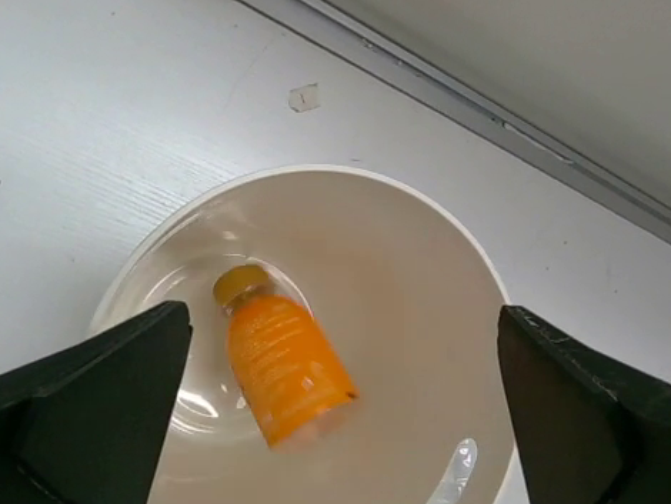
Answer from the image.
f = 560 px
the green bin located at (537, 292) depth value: can't see any green bin
the surface at (371, 403) depth estimate: 33.2 centimetres
lens-to-surface at (126, 380) distance: 11.5 centimetres
tall cream-white round plastic bin (x, y): (416, 320)
